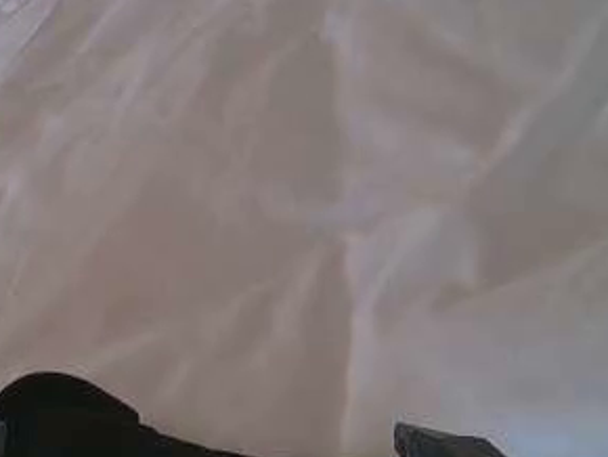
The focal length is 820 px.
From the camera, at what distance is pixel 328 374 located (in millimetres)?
340

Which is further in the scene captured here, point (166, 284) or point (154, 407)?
point (166, 284)

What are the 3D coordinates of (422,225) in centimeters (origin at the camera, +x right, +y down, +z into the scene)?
(5.2, -0.1, 38.4)

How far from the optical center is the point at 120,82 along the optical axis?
2.248 feet

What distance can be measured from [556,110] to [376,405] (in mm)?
173

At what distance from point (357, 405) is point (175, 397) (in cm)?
8.9

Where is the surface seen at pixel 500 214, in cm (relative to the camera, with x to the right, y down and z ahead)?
(8.1, -0.6, 36.5)

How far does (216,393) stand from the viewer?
35.6 centimetres

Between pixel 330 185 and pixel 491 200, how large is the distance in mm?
95

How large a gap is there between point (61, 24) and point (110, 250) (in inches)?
20.99

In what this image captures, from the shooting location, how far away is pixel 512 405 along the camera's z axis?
29.2cm

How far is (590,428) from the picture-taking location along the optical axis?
274 mm

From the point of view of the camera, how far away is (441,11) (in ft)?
1.706

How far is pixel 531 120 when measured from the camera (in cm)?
40.7

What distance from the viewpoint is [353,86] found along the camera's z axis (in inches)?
19.79

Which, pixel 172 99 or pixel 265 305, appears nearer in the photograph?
pixel 265 305

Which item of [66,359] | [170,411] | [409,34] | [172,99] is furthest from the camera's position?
[172,99]
